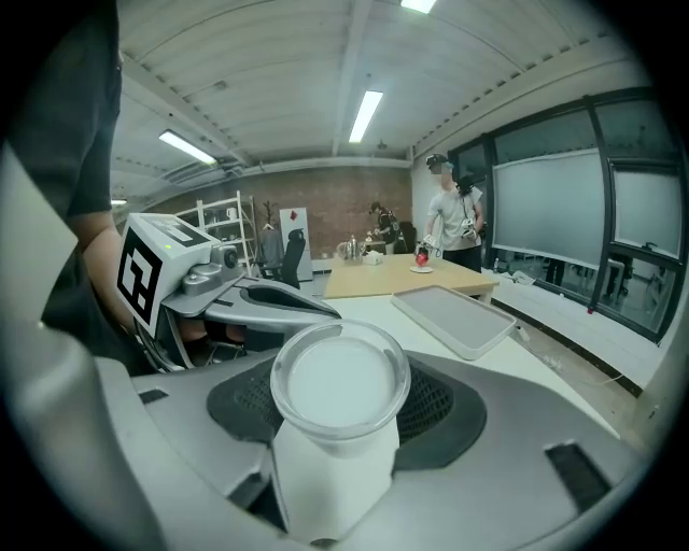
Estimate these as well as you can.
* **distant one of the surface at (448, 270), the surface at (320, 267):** The surface at (320, 267)
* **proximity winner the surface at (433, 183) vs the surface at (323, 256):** The surface at (433, 183)
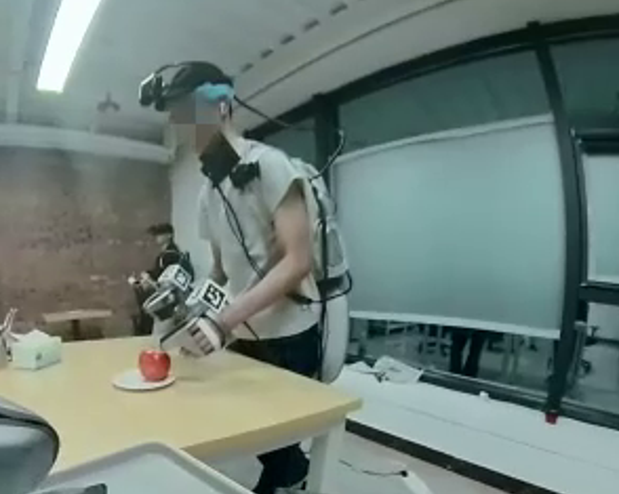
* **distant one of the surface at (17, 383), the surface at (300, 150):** The surface at (300, 150)
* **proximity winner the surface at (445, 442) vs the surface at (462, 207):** The surface at (445, 442)
